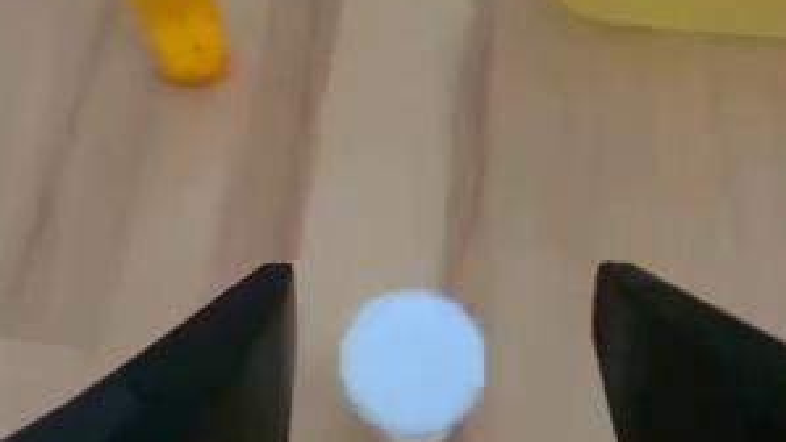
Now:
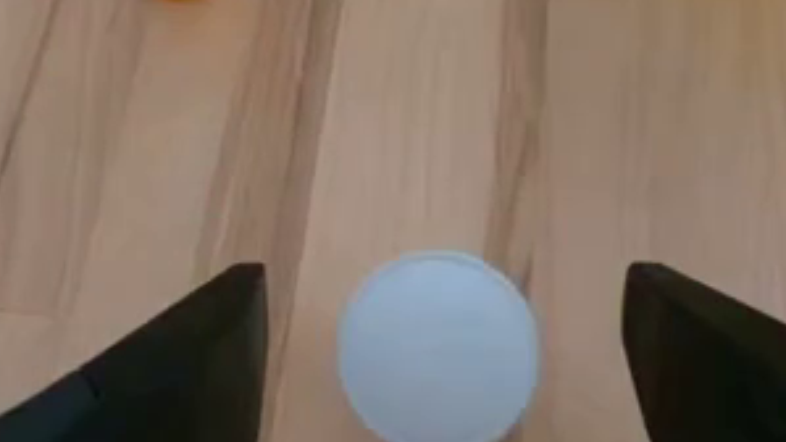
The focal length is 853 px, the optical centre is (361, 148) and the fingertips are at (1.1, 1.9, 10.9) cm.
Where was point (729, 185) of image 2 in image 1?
[628, 239]
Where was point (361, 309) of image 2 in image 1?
[352, 334]
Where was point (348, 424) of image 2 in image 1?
[342, 429]
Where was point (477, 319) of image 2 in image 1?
[441, 338]
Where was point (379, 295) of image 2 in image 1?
[365, 324]
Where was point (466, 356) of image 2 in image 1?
[436, 361]
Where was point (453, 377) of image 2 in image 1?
[426, 376]
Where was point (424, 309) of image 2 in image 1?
[401, 332]
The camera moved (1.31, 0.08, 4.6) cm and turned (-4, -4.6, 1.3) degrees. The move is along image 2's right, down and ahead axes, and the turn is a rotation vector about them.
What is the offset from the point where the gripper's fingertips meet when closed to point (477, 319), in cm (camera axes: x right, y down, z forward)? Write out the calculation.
Match in image 1: (441, 338)
Lens distortion: small
Without the rotation = (441, 338) rotated by (4, 4.6, -1.3) degrees = (513, 275)
Parallax in y = 275 - 319 = -44 px
Pixels from centre = 275 - 148 = 127 px
Depth = (focal length * move down - pixels from centre * move ahead) / parallax = (853 * 0.08 - 127 * 4.6) / (-44) = (68.24 - 584.2) / (-44) = -515.96 / (-44) = 11.7 cm
Right of the camera = (x - centre x) * depth / focal length = (477 - 361) * 11.7 / 853 = 1.6 cm
Down from the camera = (y - centre y) * depth / focal length = (319 - 148) * 11.7 / 853 = 2.3 cm
From the fingertips = (right, down, depth) - fingertips = (1.6, 2.3, 11.7) - (1.1, 1.9, 10.9) = (0.5, 0.4, 0.8) cm
Between the fingers? maybe
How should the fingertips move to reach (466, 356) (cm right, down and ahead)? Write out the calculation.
Match in image 1: (436, 361)
Lens distortion: small
Without the rotation = (436, 361) rotated by (4, 4.6, -1.3) degrees = (508, 298)
Parallax in y = 298 - 356 = -58 px
Pixels from centre = 298 - 148 = 150 px
Depth = (focal length * move down - pixels from centre * move ahead) / parallax = (853 * 0.08 - 150 * 4.6) / (-58) = (68.24 - 690) / (-58) = -621.76 / (-58) = 10.7 cm
Right of the camera = (x - centre x) * depth / focal length = (466 - 361) * 10.7 / 853 = 1.3 cm
Down from the camera = (y - centre y) * depth / focal length = (356 - 148) * 10.7 / 853 = 2.6 cm
From the fingertips = (right, down, depth) - fingertips = (1.3, 2.6, 10.7) - (1.1, 1.9, 10.9) = (0.2, 0.7, -0.2) cm
Between the fingers? yes
